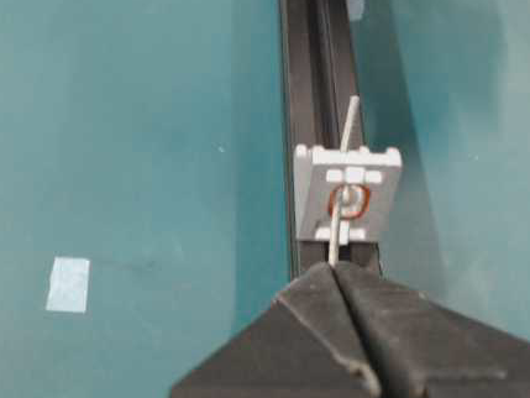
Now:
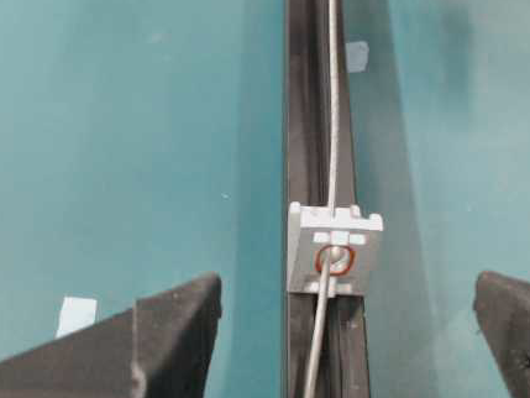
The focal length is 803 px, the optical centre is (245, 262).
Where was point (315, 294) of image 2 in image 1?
[326, 242]
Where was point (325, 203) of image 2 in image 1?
[333, 143]
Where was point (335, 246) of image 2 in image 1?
[349, 186]
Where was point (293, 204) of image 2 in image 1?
[299, 147]
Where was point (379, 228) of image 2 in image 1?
[397, 163]
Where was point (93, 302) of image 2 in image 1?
[85, 262]
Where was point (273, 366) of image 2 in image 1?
hidden
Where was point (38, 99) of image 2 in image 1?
[19, 52]
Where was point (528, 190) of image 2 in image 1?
out of view
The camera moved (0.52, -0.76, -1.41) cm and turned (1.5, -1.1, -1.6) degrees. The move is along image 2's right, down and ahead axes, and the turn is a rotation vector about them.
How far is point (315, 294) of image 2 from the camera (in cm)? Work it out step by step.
Same point in image 1: (326, 242)
Lens distortion: small
Corrected for the turn = (326, 242) rotated by (-1.5, 1.1, 1.6) degrees = (342, 265)
Disparity in y = 265 − 294 = -29 px
Pixels from centre = 265 − 262 = 3 px
Depth = (focal length × move down − pixels from centre × move ahead) ÷ disparity = (803 × (-0.76) − 3 × (-1.41)) ÷ (-29) = (-610.28 − (-4.23)) ÷ (-29) = -606.05 ÷ (-29) = 20.9 cm
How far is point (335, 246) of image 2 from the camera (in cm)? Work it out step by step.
Same point in image 1: (349, 186)
Lens distortion: small
Corrected for the turn = (349, 186) rotated by (-1.5, 1.1, 1.6) degrees = (366, 210)
Disparity in y = 210 − 246 = -36 px
Pixels from centre = 210 − 262 = -52 px
Depth = (focal length × move down − pixels from centre × move ahead) ÷ disparity = (803 × (-0.76) − (-52) × (-1.41)) ÷ (-36) = (-610.28 − 73.32) ÷ (-36) = -683.6 ÷ (-36) = 19.0 cm
